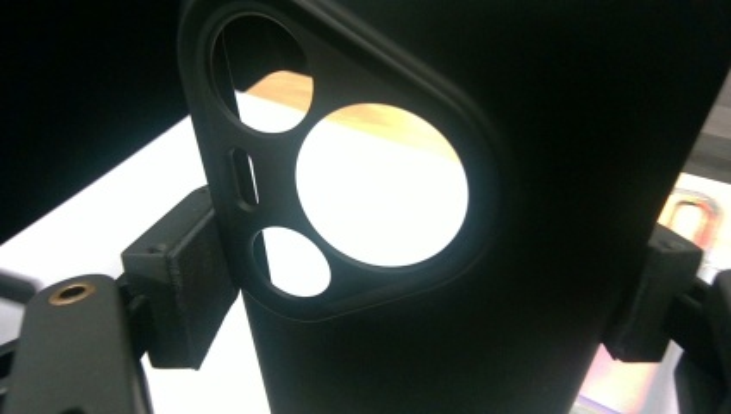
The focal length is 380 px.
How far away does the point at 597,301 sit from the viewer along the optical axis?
0.074m

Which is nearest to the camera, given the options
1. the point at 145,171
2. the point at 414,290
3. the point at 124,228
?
the point at 414,290

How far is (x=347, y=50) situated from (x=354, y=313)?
54mm

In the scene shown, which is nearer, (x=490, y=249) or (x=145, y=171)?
(x=490, y=249)

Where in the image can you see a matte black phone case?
[449, 225]

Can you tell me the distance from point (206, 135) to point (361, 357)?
0.199 ft

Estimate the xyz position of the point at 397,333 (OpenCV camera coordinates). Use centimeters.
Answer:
(0.7, 2.9, 8.4)

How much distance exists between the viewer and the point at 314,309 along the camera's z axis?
8.6 cm

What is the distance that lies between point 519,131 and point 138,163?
583 millimetres

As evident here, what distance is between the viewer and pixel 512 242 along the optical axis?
72mm

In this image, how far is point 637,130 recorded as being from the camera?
0.196 ft

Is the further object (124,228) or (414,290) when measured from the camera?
(124,228)

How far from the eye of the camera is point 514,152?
0.066m

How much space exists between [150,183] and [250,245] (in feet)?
1.590

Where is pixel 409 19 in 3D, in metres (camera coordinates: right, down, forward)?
(0.007, -0.031, 0.061)

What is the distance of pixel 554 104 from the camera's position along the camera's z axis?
0.061 m

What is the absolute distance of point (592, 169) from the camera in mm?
64

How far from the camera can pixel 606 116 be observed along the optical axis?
0.060m
